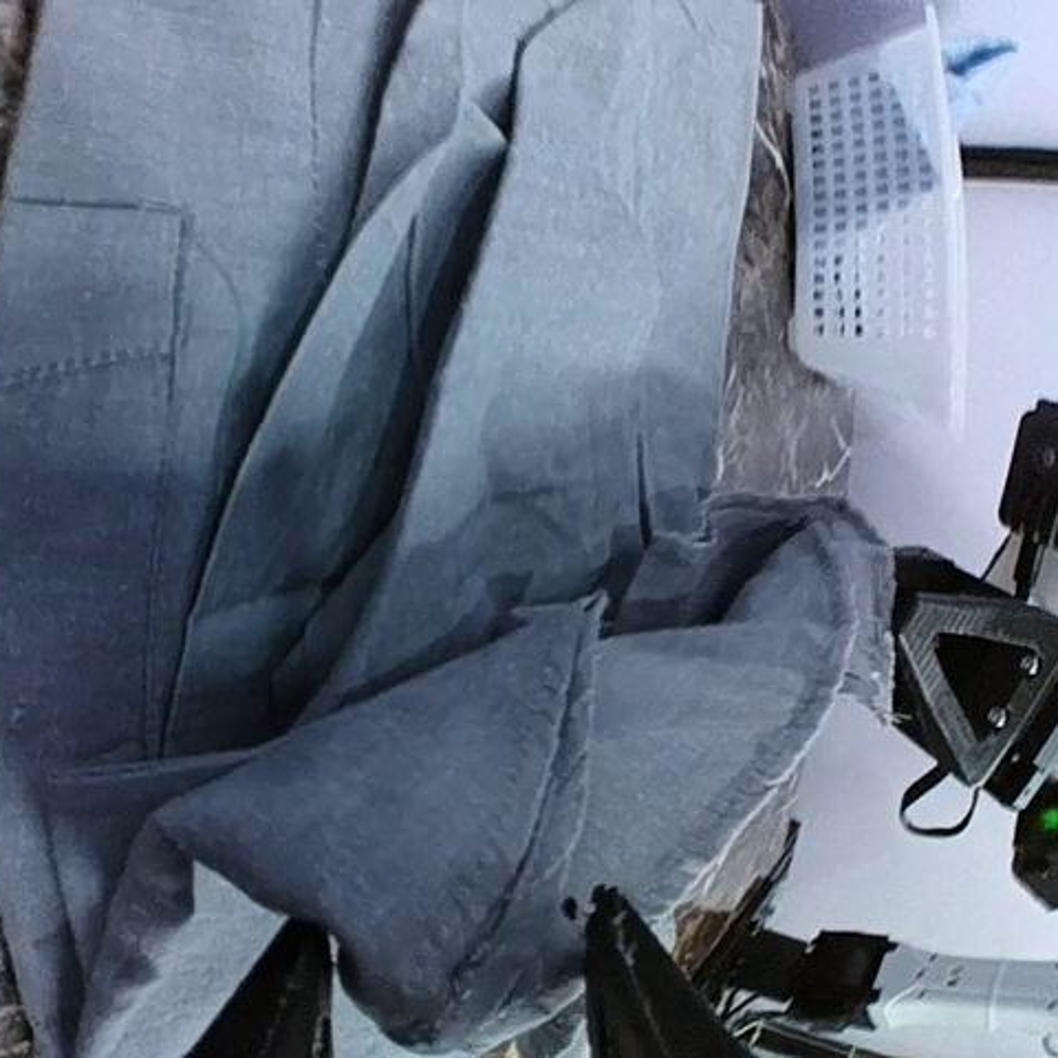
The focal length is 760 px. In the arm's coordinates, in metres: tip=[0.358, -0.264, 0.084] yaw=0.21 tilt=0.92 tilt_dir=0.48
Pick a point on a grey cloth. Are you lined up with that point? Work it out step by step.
Grey cloth: pixel (382, 633)
Spot straight below the gripper: (461, 932)
Error right in the picture: about 0.040 m (measured parallel to the ground, though from here the point appears left of the landing spot)
Error up in the picture: about 0.022 m
Picture right, in the arm's axes = (cos(yaw), sin(yaw)) = (cos(0.21), sin(0.21)) = (0.978, 0.208)
Picture up, in the arm's axes = (-sin(yaw), cos(yaw)) = (-0.208, 0.978)
Move = error right * picture right + error up * picture up = 0.040 * (0.978, 0.208) + 0.022 * (-0.208, 0.978) = (0.035, 0.030) m
Goal = tip + move = (0.358, -0.264) + (0.035, 0.030) = (0.393, -0.234) m
Distance to move = sqrt(0.035^2 + 0.030^2) = 0.046 m
Lined up (within 0.02 m)? 0.046 >= 0.02, so no
